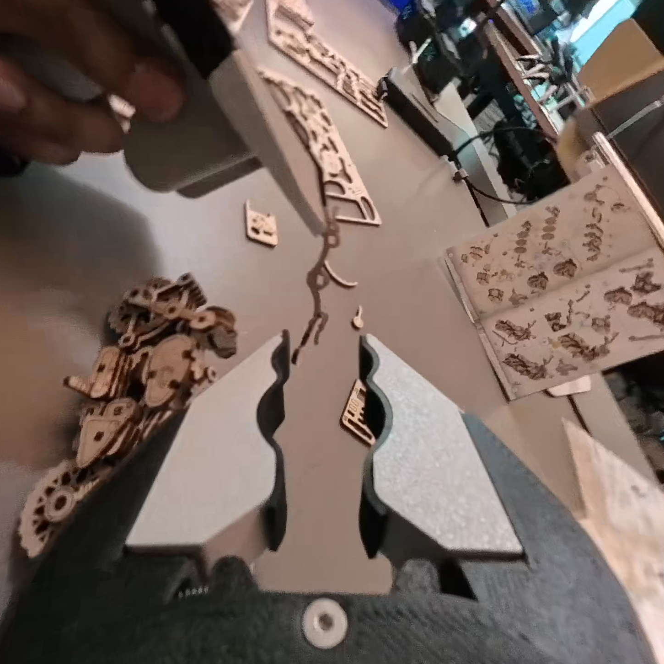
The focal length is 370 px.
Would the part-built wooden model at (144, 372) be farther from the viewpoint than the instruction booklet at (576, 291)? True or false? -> False.
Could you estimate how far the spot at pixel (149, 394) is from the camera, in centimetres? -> 13.1 cm.
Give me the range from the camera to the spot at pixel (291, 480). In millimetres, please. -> 186 mm.
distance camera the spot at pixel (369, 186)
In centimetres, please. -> 39.7 cm.
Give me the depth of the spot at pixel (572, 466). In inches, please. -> 15.0 in.
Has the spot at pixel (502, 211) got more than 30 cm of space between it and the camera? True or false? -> True.
